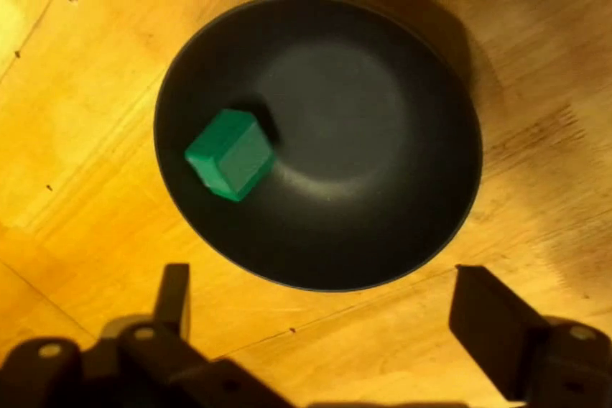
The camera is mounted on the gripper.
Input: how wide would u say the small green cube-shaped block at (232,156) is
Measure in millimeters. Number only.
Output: 49
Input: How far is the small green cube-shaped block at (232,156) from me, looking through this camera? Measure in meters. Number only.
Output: 0.308
